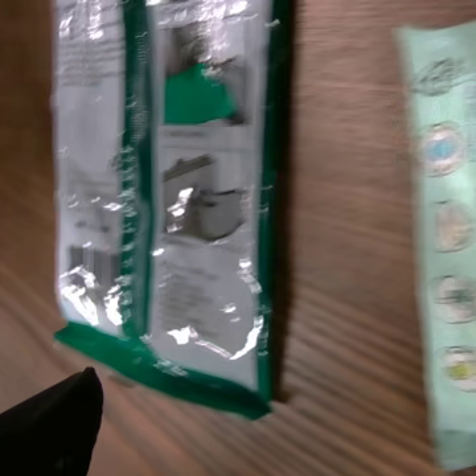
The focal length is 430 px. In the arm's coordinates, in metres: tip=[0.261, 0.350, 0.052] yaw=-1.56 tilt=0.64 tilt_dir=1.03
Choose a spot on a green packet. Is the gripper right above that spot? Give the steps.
Green packet: at (172, 68)
Going straight down, the gripper lands at: (400, 322)
Error right in the image ≈ -0.093 m
Error up in the image ≈ 0.094 m
Image right, in the arm's axes = (cos(yaw), sin(yaw)) = (cos(-1.56), sin(-1.56)) = (0.011, -1.000)
Image up, in the arm's axes = (-sin(yaw), cos(yaw)) = (1.000, 0.011)
Move = error right · image right + error up · image up = -0.093 · (0.011, -1.000) + 0.094 · (1.000, 0.011) = (0.093, 0.094) m
Target = tip + move = (0.261, 0.350) + (0.093, 0.094) = (0.354, 0.444) m
Length of the move = √(0.093² + 0.094²) = 0.132 m
Lined up (within 0.02 m)? 0.132 ≥ 0.02, so no
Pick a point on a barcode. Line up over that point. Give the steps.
Barcode: at (90, 259)
Going straight down, the gripper lands at: (400, 322)
Error right in the image ≈ -0.155 m
Error up in the image ≈ 0.010 m
Image right, in the arm's axes = (cos(yaw), sin(yaw)) = (cos(-1.56), sin(-1.56)) = (0.011, -1.000)
Image up, in the arm's axes = (-sin(yaw), cos(yaw)) = (1.000, 0.011)
Move = error right · image right + error up · image up = -0.155 · (0.011, -1.000) + 0.010 · (1.000, 0.011) = (0.008, 0.155) m
Target = tip + move = (0.261, 0.350) + (0.008, 0.155) = (0.269, 0.505) m
Length of the move = √(0.008² + 0.155²) = 0.155 m
Lined up before moving (within 0.02 m)? 0.155 ≥ 0.02, so no
